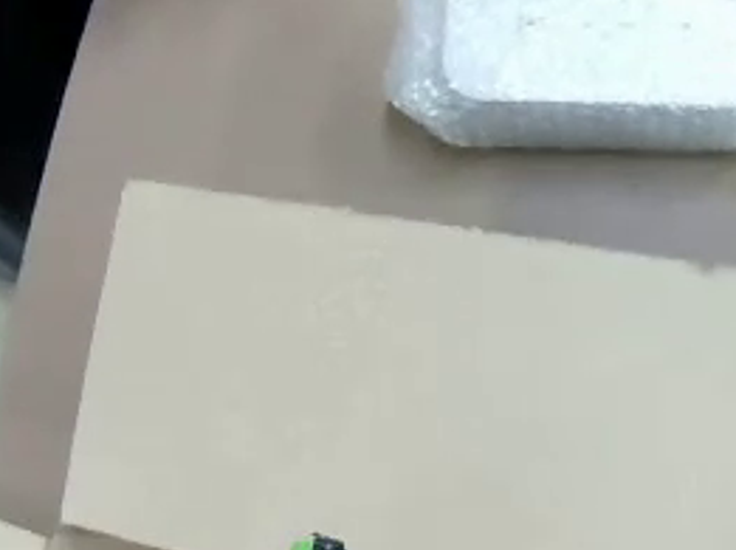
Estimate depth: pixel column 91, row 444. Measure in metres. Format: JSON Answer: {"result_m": 0.34}
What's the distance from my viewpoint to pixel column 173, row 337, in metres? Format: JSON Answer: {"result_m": 0.34}
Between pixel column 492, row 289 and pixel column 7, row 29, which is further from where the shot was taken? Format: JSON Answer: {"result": "pixel column 7, row 29"}
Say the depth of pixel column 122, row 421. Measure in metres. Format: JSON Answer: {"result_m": 0.34}
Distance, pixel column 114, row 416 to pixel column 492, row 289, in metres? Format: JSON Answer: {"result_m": 0.13}
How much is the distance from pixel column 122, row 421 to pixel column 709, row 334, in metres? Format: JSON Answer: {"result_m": 0.19}
